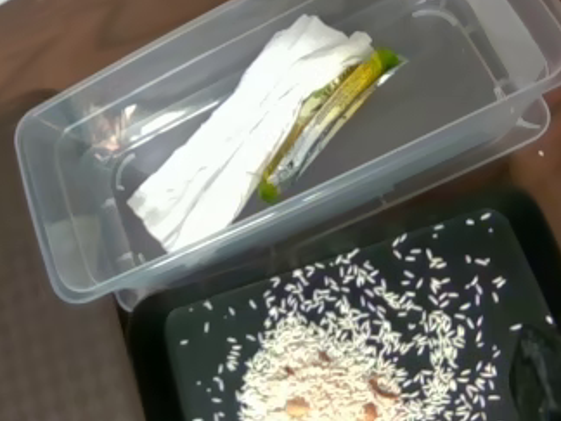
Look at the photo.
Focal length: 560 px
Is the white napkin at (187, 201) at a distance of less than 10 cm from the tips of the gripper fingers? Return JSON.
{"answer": false}

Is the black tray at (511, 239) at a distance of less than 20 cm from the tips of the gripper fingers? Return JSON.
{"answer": false}

